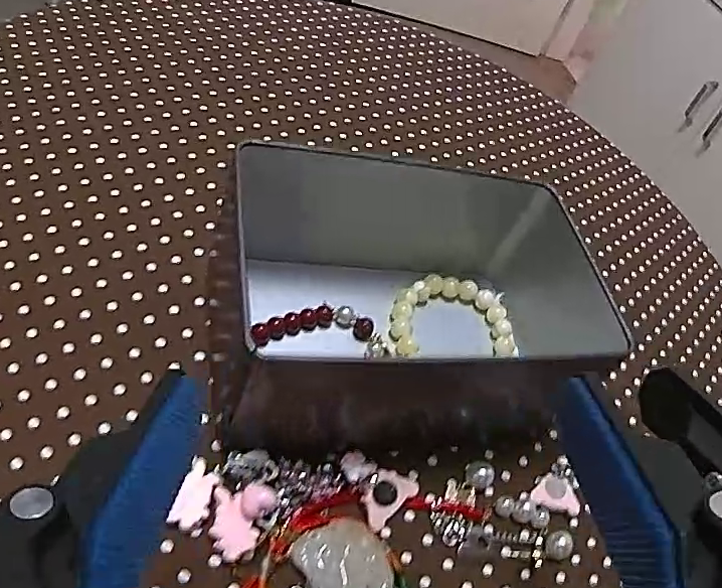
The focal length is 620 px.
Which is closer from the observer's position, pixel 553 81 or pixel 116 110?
pixel 116 110

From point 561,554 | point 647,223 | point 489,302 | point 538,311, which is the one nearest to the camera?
point 561,554

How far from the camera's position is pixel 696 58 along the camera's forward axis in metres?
1.032

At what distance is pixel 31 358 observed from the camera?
0.211 meters

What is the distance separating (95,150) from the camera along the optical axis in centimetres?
28.8

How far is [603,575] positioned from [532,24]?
243.8 centimetres

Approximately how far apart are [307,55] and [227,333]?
27.3 centimetres

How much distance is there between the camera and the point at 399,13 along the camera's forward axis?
2.177 m

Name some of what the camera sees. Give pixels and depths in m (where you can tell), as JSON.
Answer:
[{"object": "pale green bead bracelet", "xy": [452, 293]}, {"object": "silver metal tin", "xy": [321, 197], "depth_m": 0.255}, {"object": "dark red bead bracelet", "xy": [296, 323]}]

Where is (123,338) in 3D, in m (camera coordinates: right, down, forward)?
(-0.094, 0.019, 0.232)

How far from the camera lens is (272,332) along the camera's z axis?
25.3cm

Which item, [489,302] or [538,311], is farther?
[489,302]

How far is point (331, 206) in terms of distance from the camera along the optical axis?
260 mm

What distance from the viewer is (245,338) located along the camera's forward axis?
0.170 m

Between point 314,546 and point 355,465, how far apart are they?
36mm

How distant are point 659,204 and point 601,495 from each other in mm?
410

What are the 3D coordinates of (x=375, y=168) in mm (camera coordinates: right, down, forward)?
(6, -50, 246)

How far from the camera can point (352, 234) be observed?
10.90 inches
